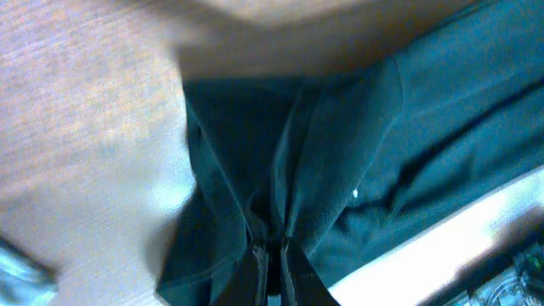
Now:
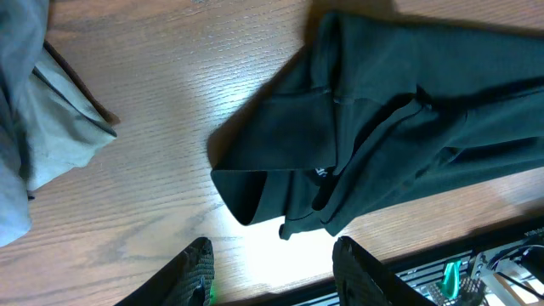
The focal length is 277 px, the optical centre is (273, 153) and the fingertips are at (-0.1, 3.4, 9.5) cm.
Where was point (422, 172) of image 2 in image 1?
[366, 237]
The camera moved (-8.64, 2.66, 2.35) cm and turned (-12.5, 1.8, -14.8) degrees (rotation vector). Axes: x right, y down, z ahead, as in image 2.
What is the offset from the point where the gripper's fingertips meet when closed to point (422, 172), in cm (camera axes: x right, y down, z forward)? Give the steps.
Match in image 1: (366, 237)
Lens distortion: small
Without the rotation = (366, 237) rotated by (12.5, -1.8, 14.8) degrees = (337, 193)
Disparity in x = 337 - 422 = -85 px
Pixels from centre = 337 - 273 = 64 px
Depth = (focal length × move right - pixels from centre × move ahead) / disparity = (277 × (-8.64) - 64 × 2.35) / (-85) = (-2393.28 - 150.4) / (-85) = -2543.68 / (-85) = 29.9 cm
Right of the camera = (x - centre x) × depth / focal length = (422 - 273) × 29.9 / 277 = 16.1 cm
Down from the camera = (y - centre y) × depth / focal length = (172 - 153) × 29.9 / 277 = 2.1 cm
From the fingertips = (right, down, depth) - fingertips = (16.1, 2.1, 29.9) - (-0.1, 3.4, 9.5) = (16.2, -1.3, 20.4) cm
Between the fingers? no
